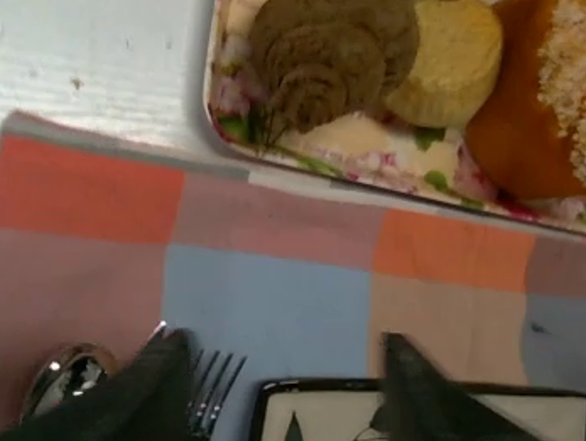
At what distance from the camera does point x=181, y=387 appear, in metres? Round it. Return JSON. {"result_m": 0.13}
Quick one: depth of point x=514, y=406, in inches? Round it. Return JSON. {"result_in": 14}
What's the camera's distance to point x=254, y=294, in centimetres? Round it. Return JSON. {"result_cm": 31}
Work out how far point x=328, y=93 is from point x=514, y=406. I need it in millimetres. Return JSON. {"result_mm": 210}
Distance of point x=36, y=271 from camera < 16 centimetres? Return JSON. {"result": false}
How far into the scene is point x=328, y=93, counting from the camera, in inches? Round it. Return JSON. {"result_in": 10}
